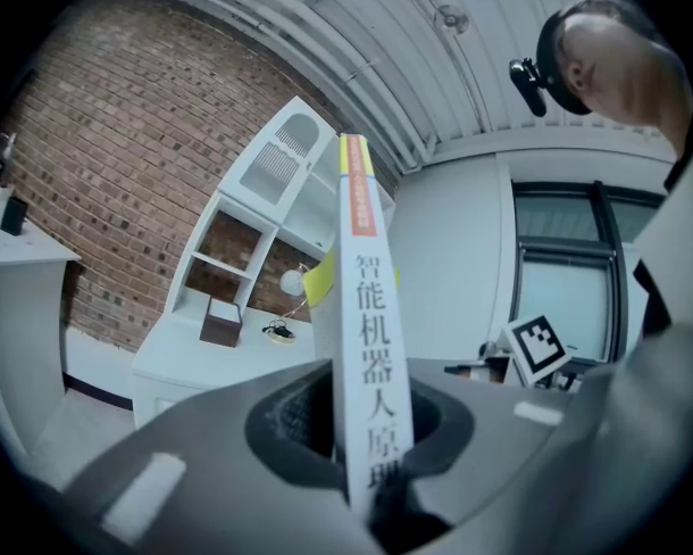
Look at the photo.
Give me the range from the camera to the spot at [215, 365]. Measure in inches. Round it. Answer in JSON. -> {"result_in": 15}
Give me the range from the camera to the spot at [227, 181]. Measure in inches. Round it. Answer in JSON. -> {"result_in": 21}
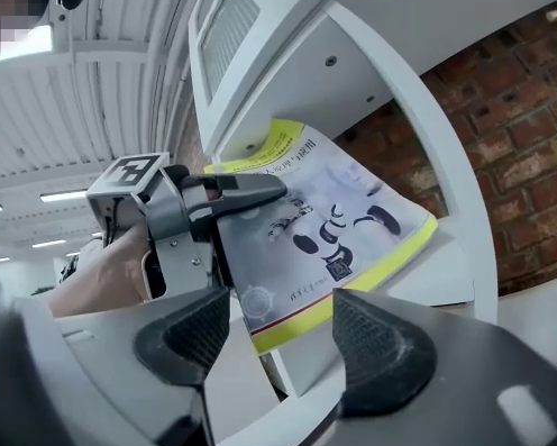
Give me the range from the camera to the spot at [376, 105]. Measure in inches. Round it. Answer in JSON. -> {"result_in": 9}
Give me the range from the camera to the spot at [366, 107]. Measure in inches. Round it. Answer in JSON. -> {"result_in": 9}
